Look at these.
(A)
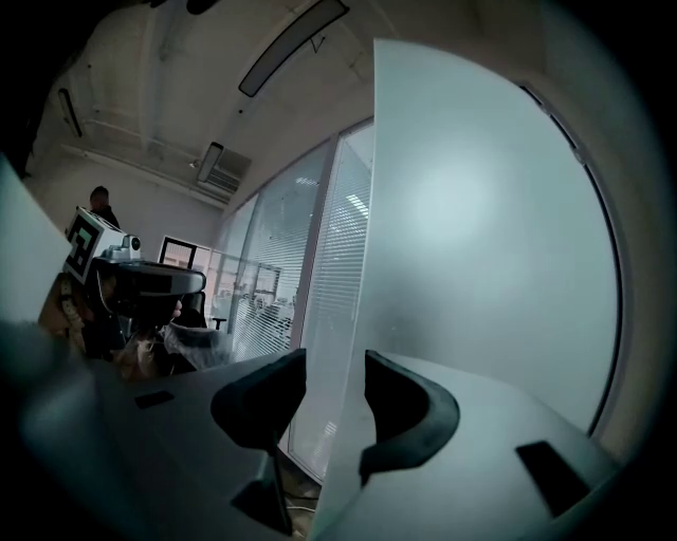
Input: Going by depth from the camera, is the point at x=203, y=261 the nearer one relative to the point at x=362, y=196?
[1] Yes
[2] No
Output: 2
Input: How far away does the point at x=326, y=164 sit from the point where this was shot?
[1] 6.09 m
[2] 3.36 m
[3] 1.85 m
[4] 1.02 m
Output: 4
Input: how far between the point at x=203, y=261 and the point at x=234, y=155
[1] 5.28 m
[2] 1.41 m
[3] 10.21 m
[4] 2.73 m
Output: 4
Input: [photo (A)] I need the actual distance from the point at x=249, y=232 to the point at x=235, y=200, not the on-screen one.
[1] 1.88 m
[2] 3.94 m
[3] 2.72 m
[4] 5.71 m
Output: 1
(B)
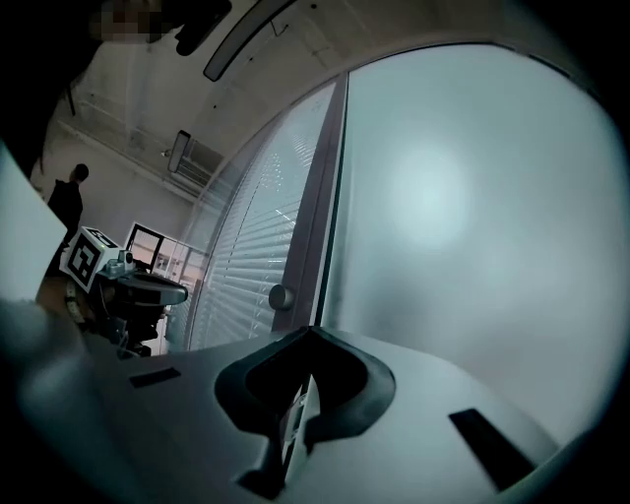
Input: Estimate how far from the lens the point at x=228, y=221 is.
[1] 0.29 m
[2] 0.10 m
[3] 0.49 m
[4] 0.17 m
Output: 3
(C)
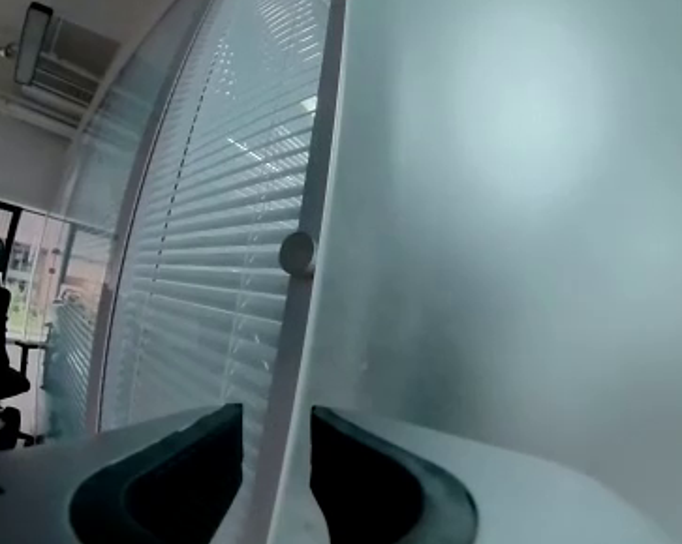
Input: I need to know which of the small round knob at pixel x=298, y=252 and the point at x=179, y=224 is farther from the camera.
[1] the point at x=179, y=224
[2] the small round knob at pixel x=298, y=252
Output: 1
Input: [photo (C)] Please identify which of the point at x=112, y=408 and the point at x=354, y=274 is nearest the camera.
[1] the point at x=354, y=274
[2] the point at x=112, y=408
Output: 1
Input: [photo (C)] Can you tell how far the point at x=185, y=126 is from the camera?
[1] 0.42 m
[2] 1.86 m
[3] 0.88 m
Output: 1
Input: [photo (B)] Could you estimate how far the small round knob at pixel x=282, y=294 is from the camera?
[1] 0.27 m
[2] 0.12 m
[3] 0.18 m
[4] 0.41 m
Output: 3
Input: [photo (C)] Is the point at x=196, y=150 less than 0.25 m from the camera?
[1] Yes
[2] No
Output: 2
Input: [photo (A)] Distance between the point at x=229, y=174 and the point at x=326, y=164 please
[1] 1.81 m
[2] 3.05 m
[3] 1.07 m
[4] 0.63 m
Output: 2
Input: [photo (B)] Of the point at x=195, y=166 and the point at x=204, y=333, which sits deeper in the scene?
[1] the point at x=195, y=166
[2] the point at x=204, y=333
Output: 1
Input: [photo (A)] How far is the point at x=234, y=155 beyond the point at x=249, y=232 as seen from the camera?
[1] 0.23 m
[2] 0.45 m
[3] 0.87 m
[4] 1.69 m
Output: 3
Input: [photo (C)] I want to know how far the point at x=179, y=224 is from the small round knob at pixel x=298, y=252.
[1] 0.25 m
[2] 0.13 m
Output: 1
